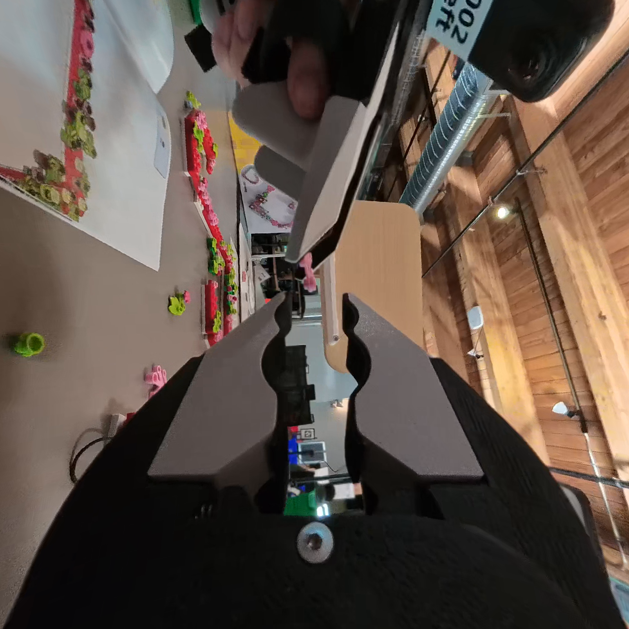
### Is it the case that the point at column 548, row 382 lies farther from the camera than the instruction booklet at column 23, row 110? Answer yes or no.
yes

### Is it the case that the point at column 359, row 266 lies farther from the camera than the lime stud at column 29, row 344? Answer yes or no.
yes

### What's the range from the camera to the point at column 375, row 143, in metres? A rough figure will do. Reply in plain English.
The camera sees the point at column 375, row 143 at a depth of 0.18 metres.

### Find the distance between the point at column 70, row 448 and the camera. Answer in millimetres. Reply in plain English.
The depth of the point at column 70, row 448 is 119 millimetres.

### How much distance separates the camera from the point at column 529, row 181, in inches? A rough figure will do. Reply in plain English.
In camera coordinates, the point at column 529, row 181 has a depth of 112 inches.

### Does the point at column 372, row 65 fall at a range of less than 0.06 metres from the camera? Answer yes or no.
no

